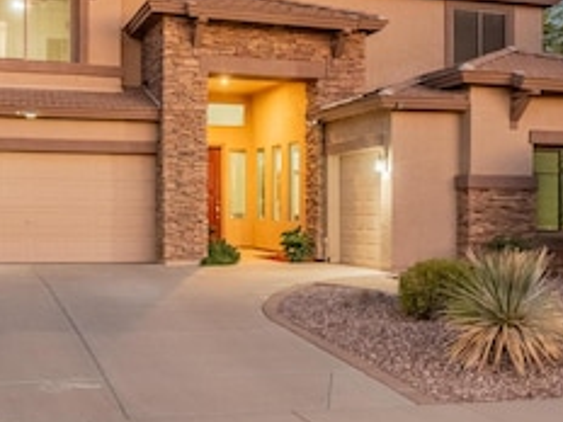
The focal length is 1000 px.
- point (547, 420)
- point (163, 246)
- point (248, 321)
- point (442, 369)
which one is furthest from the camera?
point (163, 246)

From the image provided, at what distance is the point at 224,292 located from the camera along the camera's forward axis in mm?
15403

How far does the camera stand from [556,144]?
62.2 ft

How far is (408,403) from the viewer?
8.52 metres

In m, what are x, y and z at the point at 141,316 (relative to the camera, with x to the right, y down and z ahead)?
(-1.80, 1.36, 12.79)

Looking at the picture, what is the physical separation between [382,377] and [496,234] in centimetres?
946

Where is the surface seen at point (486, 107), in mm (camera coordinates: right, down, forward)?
(3790, -1906, 18616)

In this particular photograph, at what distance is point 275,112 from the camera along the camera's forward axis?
23152 mm

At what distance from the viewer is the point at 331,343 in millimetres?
11251

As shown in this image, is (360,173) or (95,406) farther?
(360,173)

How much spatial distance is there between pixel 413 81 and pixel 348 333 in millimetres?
9594

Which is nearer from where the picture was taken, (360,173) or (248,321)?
(248,321)

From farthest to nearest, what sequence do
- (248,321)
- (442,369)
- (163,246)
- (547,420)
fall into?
1. (163,246)
2. (248,321)
3. (442,369)
4. (547,420)

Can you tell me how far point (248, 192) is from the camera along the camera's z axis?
991 inches

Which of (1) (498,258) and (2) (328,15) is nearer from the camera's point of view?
(1) (498,258)

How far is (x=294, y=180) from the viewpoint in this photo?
22068mm

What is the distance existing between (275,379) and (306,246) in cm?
1162

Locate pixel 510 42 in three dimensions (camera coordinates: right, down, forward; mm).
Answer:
(5438, -4001, 23931)

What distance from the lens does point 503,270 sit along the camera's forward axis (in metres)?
10.2

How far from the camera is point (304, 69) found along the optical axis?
2068 centimetres

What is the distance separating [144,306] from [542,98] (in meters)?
9.29

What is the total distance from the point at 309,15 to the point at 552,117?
5167 millimetres

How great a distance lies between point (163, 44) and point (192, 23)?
73 centimetres
